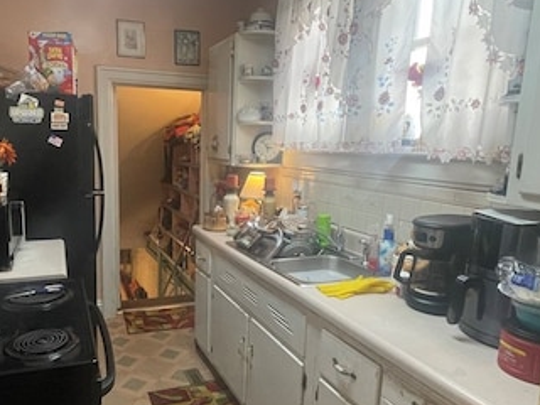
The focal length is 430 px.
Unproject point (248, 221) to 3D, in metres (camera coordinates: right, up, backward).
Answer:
(-0.15, -0.12, -2.53)

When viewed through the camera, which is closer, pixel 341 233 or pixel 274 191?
pixel 341 233

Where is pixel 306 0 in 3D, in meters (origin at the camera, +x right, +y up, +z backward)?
(0.17, 1.07, -2.40)

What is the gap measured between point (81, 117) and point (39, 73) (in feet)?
1.08

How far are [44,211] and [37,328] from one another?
4.22ft

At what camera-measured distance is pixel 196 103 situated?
17.1ft

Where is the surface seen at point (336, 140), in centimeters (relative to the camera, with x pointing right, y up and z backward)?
(30, 29, -217)

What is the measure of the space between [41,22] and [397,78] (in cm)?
236

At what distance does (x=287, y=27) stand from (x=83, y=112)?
49.0 inches

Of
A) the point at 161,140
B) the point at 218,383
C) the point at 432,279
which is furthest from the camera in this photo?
the point at 161,140

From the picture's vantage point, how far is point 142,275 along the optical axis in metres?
5.82

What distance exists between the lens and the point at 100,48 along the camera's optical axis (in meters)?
2.95

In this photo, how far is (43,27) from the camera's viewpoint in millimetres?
2781

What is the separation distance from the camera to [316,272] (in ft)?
7.08

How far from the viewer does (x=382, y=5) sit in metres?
1.92

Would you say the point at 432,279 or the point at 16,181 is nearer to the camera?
the point at 432,279

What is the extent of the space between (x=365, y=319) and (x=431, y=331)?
18 centimetres

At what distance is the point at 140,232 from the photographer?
5.68 metres

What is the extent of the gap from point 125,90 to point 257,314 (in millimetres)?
3672

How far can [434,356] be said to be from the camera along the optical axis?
1.15 metres

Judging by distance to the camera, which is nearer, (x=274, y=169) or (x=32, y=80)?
(x=32, y=80)

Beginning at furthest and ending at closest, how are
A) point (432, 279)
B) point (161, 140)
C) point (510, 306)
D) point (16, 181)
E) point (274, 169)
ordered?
point (161, 140) → point (274, 169) → point (16, 181) → point (432, 279) → point (510, 306)

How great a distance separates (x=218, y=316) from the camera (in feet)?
7.90
